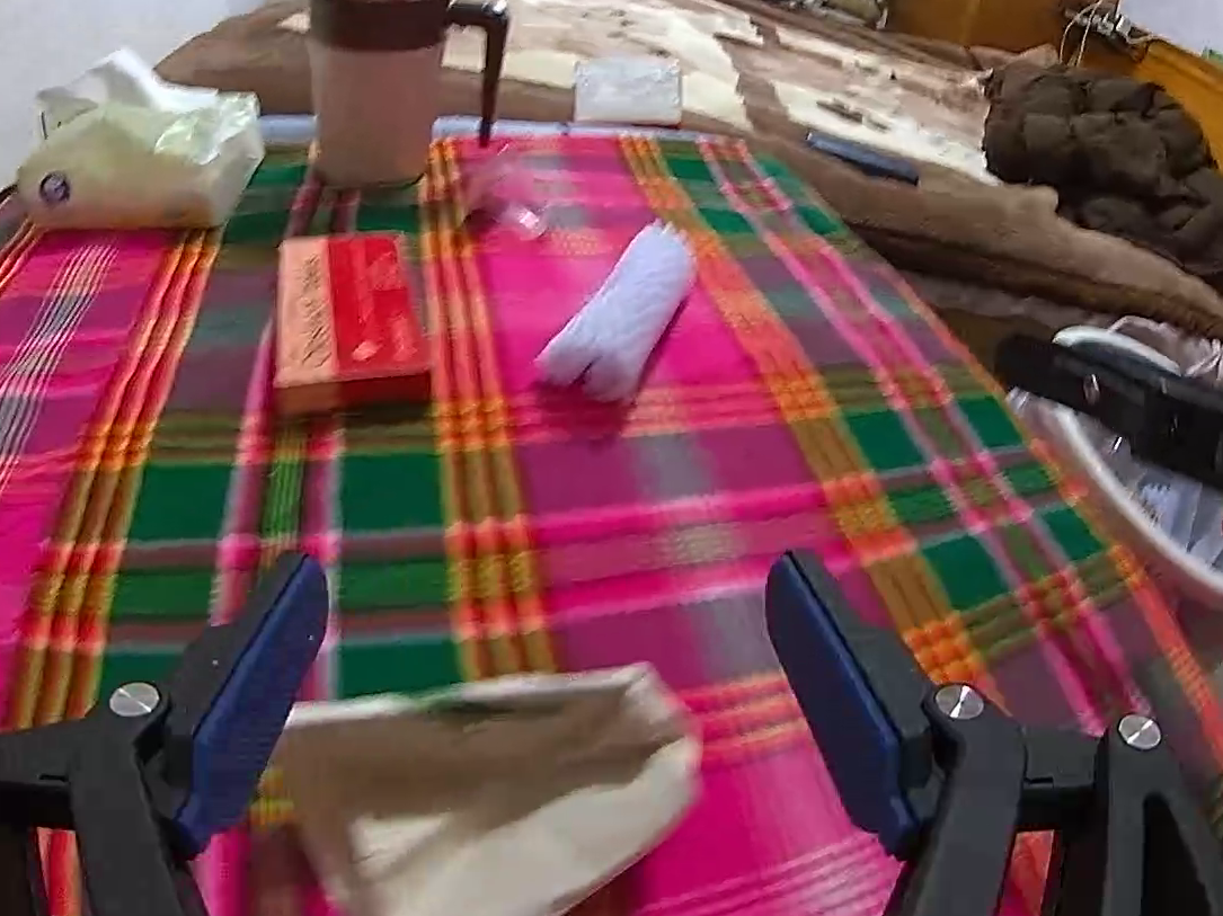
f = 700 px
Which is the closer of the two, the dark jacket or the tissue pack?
The tissue pack
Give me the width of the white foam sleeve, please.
1.3 in
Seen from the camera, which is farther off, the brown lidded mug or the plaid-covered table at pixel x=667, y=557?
The brown lidded mug
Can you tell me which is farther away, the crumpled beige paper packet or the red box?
The red box
